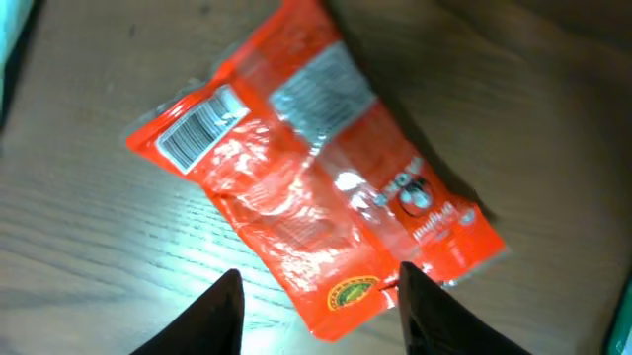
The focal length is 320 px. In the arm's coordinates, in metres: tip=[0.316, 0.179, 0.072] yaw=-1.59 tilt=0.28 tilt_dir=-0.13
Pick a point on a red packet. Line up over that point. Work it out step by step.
Red packet: at (316, 187)
Going straight down, the gripper lands at: (309, 231)
Error right in the image ~ 0.003 m
Error up in the image ~ 0.021 m
Image right, in the arm's axes = (cos(yaw), sin(yaw)) = (cos(-1.59), sin(-1.59)) = (-0.019, -1.000)
Image up, in the arm's axes = (-sin(yaw), cos(yaw)) = (1.000, -0.019)
Move = error right * image right + error up * image up = 0.003 * (-0.019, -1.000) + 0.021 * (1.000, -0.019) = (0.021, -0.003) m
Goal = tip + move = (0.316, 0.179) + (0.021, -0.003) = (0.337, 0.176) m
Length of the move = sqrt(0.021**2 + (-0.003)**2) = 0.021 m
Lined up to begin with (within 0.02 m)? 0.021 >= 0.02, so no
